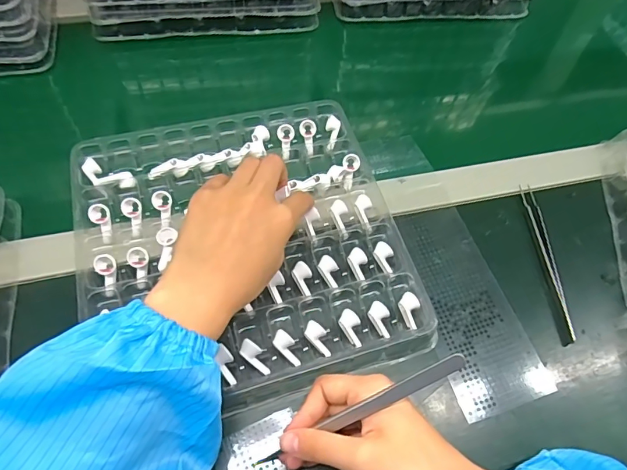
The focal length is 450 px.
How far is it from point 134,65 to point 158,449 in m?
0.474

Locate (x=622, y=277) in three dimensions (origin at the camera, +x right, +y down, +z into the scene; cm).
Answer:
(27.9, 3.8, 39.8)

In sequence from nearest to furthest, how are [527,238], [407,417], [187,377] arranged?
1. [187,377]
2. [407,417]
3. [527,238]

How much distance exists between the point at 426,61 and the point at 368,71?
0.086 meters

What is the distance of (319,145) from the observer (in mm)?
440

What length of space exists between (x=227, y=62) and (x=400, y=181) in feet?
0.963

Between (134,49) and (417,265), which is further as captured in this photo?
(134,49)

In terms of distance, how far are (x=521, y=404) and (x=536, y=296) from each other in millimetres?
95

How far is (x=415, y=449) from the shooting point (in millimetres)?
251

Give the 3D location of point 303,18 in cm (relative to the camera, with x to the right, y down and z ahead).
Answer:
(-1.2, -26.5, 55.2)

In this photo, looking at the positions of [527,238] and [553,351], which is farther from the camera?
[527,238]

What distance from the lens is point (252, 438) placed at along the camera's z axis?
1.040ft

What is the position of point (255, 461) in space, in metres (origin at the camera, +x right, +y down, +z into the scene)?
(-0.039, 0.155, 0.309)

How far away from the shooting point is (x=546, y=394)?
34.0cm

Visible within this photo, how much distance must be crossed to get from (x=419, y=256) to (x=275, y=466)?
20.3cm

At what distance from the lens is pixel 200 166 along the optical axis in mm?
410

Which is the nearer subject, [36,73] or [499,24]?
[36,73]

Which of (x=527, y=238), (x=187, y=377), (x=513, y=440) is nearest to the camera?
(x=187, y=377)

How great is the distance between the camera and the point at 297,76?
2.033 feet

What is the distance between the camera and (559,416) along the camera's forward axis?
13.15 inches

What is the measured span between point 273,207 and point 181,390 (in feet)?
0.413

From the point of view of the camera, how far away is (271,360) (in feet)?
1.093

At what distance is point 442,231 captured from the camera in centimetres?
41.1
